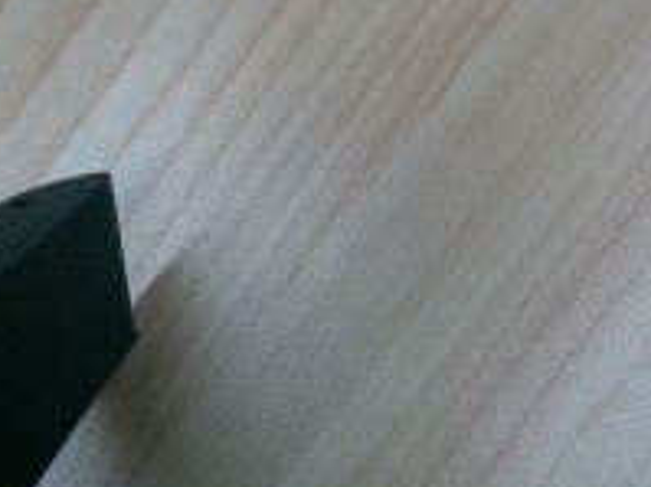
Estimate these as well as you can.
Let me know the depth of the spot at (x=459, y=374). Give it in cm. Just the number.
9.5
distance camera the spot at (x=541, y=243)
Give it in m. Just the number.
0.100
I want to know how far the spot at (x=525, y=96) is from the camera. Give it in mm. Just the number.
109
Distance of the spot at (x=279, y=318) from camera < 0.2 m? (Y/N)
Y
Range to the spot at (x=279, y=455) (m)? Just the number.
0.094
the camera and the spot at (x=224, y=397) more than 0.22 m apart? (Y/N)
N
